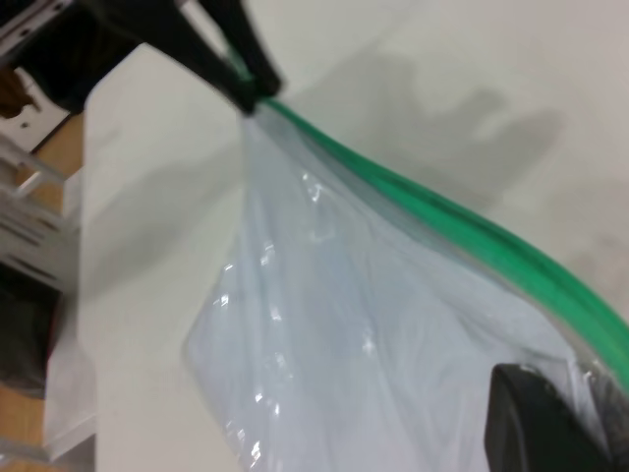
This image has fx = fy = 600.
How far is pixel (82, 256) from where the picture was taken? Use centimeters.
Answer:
Approximately 58.9 cm.
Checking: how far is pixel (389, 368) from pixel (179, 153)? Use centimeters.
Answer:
About 35.5 cm apart.
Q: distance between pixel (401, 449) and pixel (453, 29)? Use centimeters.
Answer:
It's about 28.0 cm.
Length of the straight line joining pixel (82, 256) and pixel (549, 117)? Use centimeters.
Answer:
Close to 44.8 cm.
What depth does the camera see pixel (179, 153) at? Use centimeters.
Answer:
56.4 cm.
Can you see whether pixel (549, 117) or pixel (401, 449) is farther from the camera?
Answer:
Pixel (549, 117) is further away.
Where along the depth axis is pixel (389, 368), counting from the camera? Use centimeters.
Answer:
I'd estimate 28.1 cm.
